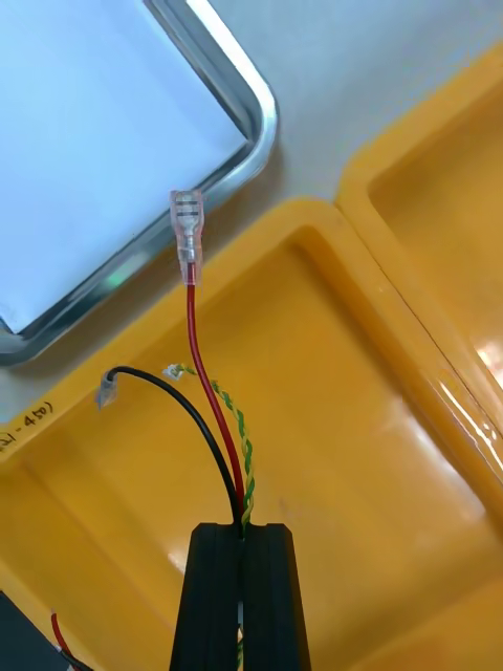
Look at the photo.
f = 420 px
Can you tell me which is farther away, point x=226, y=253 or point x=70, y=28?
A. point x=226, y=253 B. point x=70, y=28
B
